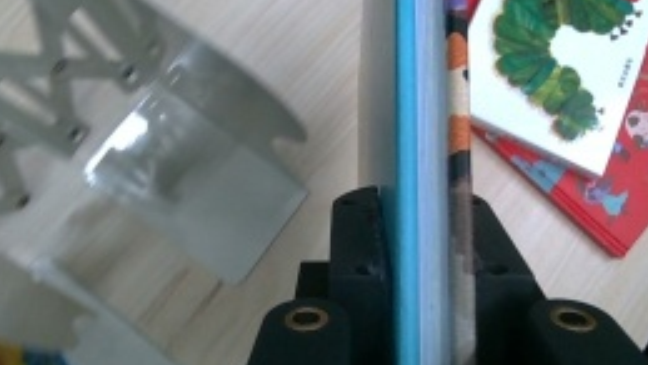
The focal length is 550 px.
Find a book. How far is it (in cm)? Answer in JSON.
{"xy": [569, 6], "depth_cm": 40.1}
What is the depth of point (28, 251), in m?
0.362
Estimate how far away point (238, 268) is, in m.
0.370
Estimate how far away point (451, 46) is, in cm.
8.1
